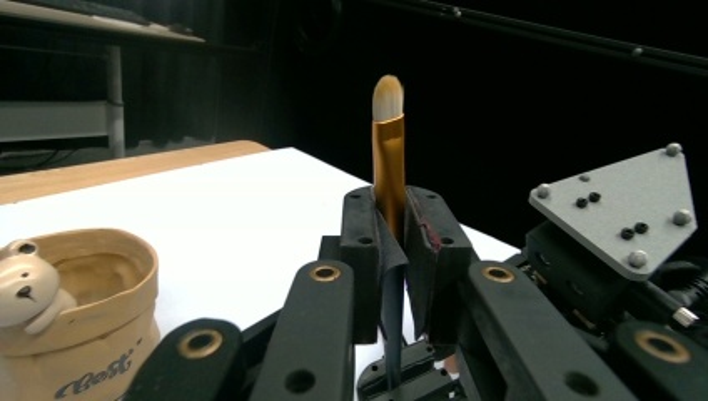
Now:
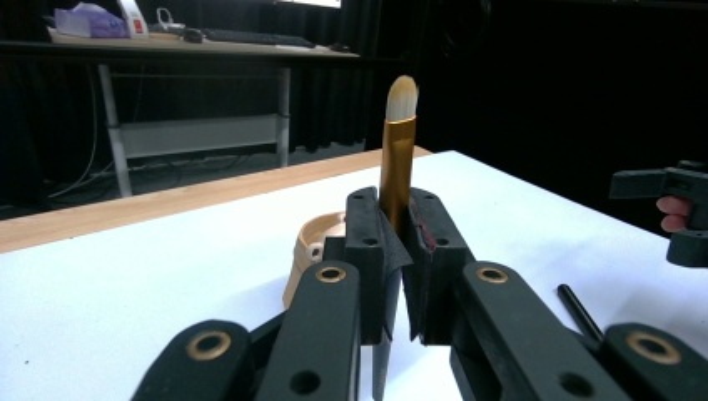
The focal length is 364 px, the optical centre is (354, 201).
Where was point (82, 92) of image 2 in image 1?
out of view
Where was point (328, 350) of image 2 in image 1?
on the gripper
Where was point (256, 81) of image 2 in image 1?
[73, 58]
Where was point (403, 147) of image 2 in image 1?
moved
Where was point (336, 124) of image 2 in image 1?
[189, 116]
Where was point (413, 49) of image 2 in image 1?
[265, 39]
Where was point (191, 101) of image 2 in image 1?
out of view
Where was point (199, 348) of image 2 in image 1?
on the gripper
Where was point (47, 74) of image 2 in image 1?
out of view
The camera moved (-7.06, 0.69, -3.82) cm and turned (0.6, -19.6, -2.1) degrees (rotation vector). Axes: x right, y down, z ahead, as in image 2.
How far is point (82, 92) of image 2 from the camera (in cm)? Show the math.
Match in image 1: out of view, so can't triangulate
Depth by eye ~ 146.1 cm
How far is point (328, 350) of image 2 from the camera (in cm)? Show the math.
Match in image 1: it moves with the camera, so can't triangulate
Depth by eye ~ 5.2 cm
